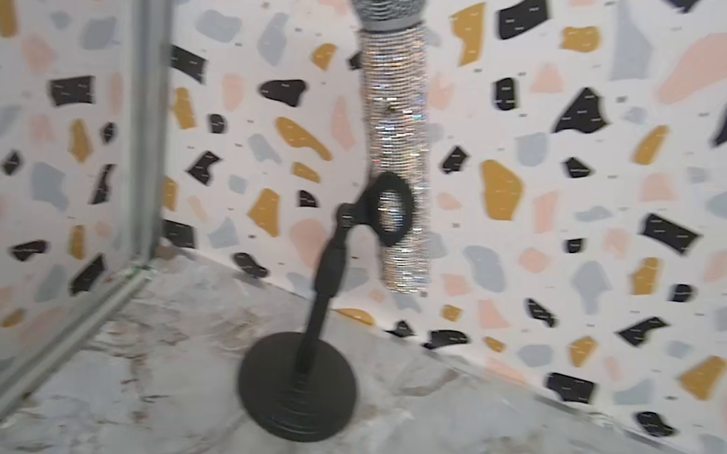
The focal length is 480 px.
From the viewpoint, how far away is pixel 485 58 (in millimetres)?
445

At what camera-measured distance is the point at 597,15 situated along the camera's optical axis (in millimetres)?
419

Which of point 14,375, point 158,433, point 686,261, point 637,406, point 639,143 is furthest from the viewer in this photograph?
point 637,406

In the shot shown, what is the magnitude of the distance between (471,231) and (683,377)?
0.902 ft

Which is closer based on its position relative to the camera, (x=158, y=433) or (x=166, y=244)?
(x=158, y=433)

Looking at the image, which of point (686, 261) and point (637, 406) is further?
point (637, 406)

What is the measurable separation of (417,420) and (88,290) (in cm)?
38.0

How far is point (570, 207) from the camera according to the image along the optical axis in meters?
0.482

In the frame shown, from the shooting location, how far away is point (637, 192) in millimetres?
466

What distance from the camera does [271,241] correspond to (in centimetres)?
56.0

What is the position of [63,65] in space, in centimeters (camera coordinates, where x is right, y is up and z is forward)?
(-25.2, 12.5, 39.4)

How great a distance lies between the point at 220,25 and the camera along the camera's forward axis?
0.473 meters

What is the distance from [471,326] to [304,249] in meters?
0.212

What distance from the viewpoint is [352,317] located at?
578 millimetres

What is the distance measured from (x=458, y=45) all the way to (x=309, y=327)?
268 mm

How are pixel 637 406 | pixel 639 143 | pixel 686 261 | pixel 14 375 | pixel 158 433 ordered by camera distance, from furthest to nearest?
pixel 637 406 → pixel 686 261 → pixel 639 143 → pixel 14 375 → pixel 158 433

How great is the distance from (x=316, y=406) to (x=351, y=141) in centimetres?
24.6

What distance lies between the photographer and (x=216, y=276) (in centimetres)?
53.7

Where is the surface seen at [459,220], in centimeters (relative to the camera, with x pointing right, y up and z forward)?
(9.9, 0.3, 50.8)

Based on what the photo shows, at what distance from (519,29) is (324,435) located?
1.200 ft

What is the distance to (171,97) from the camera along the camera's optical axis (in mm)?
510

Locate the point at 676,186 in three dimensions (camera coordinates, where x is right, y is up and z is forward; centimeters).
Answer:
(28.2, 3.2, 45.8)

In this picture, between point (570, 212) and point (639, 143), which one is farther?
point (570, 212)
